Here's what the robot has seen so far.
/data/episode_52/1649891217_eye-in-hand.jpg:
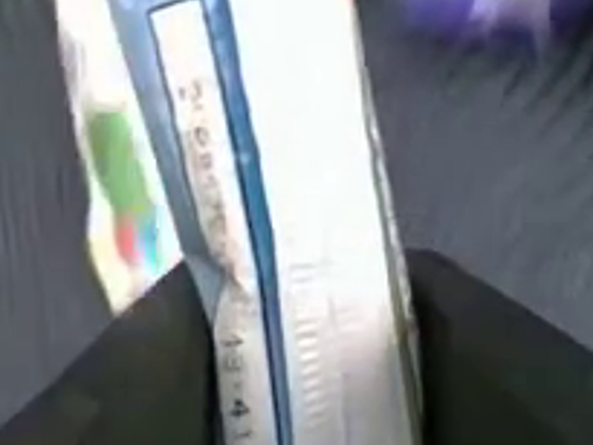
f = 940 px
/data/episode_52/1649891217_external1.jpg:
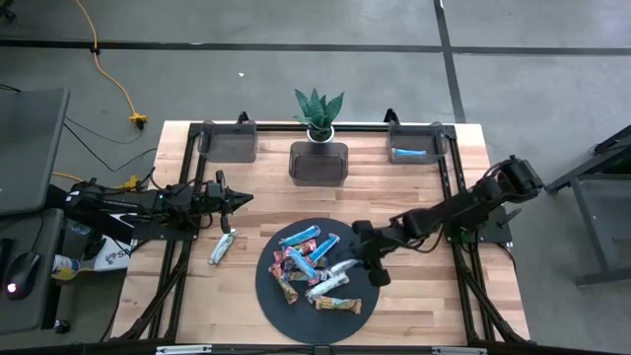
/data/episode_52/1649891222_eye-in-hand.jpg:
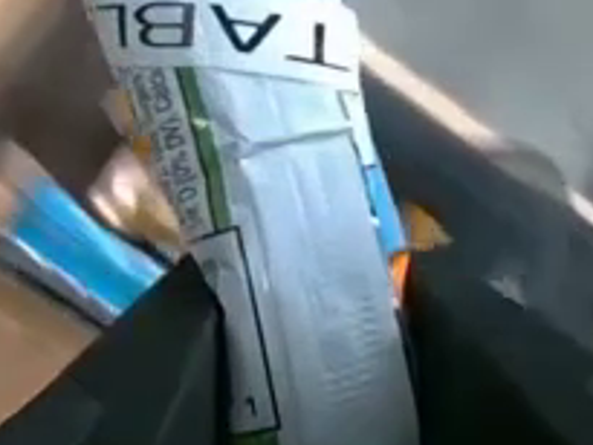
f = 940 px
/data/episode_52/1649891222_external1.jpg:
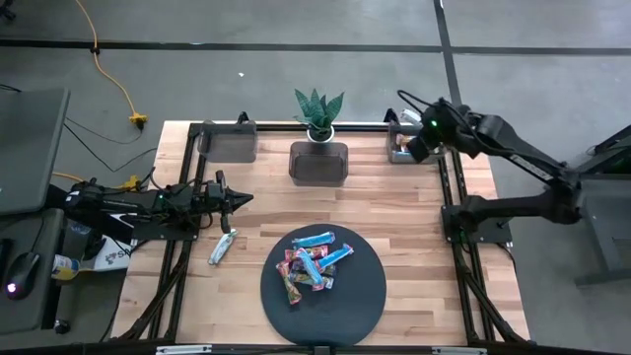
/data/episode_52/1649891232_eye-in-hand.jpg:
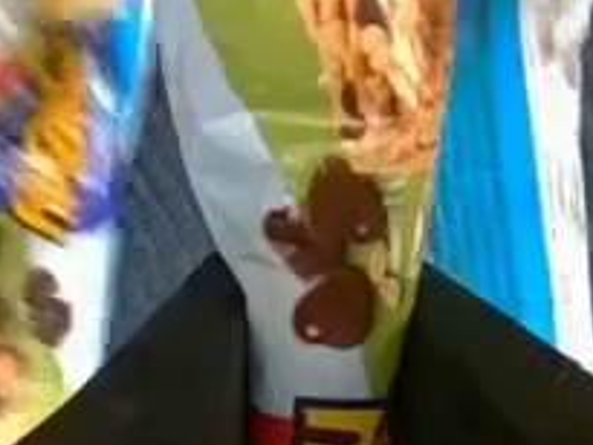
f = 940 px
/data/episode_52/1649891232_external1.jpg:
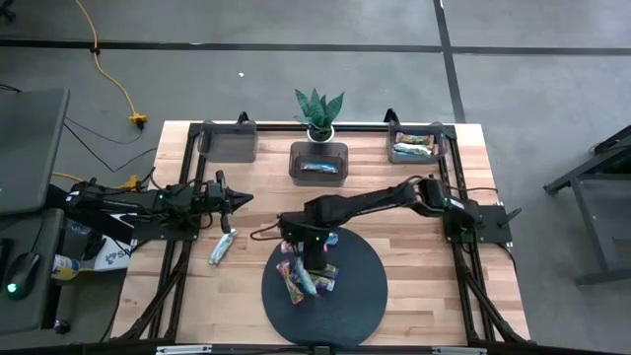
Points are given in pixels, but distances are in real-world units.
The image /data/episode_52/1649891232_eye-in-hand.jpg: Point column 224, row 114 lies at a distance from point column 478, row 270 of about 3 inches.
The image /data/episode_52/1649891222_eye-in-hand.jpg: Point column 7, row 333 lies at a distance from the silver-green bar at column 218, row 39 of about 11 inches.
